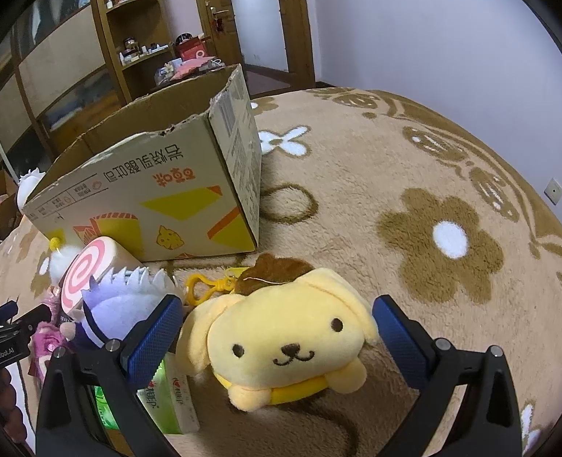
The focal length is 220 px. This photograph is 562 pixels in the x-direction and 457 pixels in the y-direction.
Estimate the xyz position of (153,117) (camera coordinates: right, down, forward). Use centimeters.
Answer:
(-14.7, -13.0, 20.7)

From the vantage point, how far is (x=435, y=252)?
14.6 centimetres

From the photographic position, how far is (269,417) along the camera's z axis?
0.10 metres

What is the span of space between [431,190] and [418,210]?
3.7cm

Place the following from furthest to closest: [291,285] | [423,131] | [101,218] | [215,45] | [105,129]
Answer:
[215,45] → [423,131] → [105,129] → [101,218] → [291,285]

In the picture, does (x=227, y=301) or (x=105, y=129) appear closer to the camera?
(x=227, y=301)

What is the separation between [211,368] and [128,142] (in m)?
0.14

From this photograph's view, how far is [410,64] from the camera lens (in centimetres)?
87.3

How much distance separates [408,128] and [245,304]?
12.96 inches

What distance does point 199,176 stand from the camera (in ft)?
0.38

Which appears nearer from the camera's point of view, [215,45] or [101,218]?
[101,218]

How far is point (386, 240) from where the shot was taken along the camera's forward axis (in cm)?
16.1

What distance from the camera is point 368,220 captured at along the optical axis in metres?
0.17

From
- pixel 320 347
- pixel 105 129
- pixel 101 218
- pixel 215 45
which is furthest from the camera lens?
pixel 215 45

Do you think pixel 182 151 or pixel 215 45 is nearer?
pixel 182 151

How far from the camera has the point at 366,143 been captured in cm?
24.5

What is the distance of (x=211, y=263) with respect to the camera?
172mm

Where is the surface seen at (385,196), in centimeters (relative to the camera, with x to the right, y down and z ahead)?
(9.5, -2.9, 18.8)

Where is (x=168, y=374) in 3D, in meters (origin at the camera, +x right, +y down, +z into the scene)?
(-0.065, 0.084, 0.097)

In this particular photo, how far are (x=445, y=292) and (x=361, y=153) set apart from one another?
0.561 feet

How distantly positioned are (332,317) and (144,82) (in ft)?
5.47

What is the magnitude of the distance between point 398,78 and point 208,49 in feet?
4.62

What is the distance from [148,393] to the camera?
84mm
